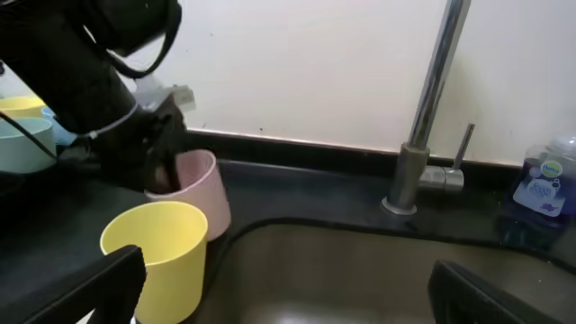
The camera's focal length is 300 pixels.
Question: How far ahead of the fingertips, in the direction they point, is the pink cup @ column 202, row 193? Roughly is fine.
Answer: ~0.17m

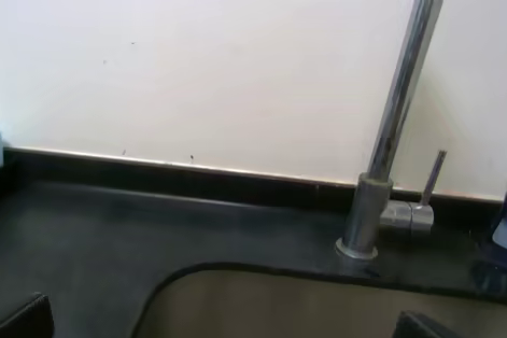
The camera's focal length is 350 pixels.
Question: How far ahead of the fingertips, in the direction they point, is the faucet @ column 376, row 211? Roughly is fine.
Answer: ~0.27m

